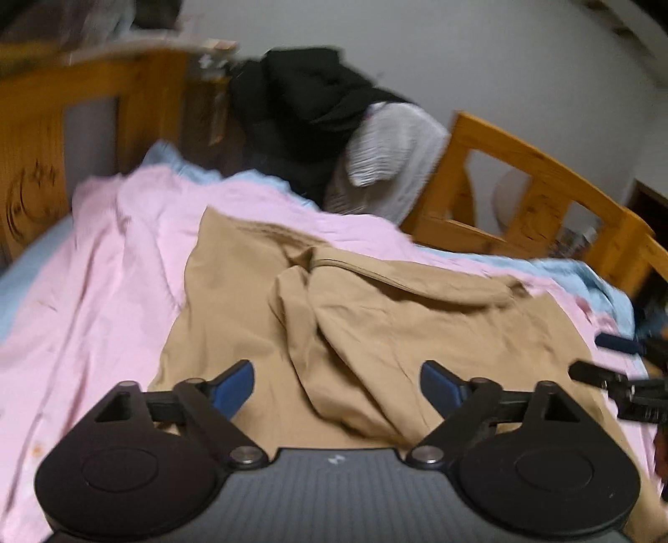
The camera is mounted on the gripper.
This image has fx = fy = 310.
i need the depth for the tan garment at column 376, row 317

Roughly 0.251 meters.

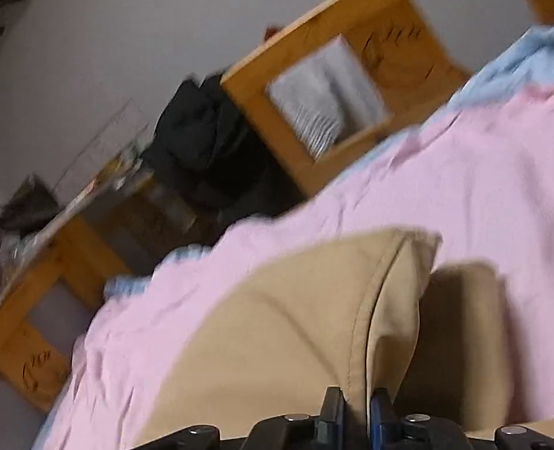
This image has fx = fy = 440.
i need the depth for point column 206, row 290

Roughly 0.617 meters.

